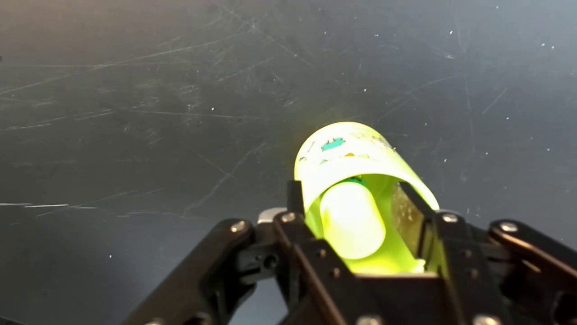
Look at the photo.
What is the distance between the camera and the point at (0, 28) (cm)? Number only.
23.6
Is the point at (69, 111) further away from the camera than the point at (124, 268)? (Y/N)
N
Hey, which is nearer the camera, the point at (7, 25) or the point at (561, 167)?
point at (7, 25)
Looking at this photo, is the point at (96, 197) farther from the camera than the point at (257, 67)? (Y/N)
Y
